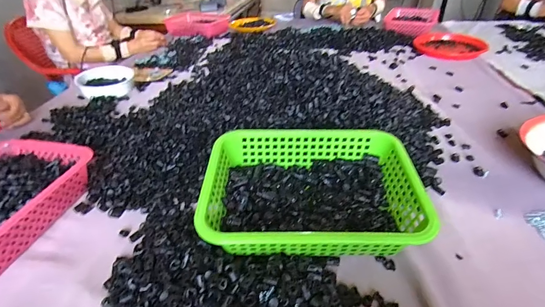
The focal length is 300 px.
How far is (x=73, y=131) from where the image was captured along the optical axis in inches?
28.15

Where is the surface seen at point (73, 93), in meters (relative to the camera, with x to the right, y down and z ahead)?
(-0.607, -0.181, 0.921)

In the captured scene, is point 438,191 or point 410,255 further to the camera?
point 438,191

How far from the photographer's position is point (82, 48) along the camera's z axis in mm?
1300

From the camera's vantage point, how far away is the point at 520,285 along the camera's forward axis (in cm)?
39.5

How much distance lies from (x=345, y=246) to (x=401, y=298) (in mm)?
93

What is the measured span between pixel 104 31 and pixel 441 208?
1554mm

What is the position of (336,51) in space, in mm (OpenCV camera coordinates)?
(273, -434, 1289)

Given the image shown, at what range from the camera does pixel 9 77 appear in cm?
171.6

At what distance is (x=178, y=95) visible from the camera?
30.57 inches

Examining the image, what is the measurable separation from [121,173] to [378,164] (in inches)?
18.31

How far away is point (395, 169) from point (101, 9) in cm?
152.7

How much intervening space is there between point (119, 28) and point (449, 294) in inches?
70.29

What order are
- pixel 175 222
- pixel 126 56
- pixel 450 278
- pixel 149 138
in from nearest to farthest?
pixel 450 278 < pixel 175 222 < pixel 149 138 < pixel 126 56

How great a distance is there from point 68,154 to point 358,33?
1202 mm

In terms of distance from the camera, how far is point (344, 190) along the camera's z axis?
48.2 cm

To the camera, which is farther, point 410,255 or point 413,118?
point 413,118

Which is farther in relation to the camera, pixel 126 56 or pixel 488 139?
pixel 126 56

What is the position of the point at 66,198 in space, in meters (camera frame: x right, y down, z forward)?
(-0.354, 0.077, 0.520)

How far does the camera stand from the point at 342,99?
0.60m

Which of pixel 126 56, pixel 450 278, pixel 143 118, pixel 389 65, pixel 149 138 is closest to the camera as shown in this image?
pixel 450 278

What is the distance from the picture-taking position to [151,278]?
389mm

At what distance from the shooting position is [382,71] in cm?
106.9
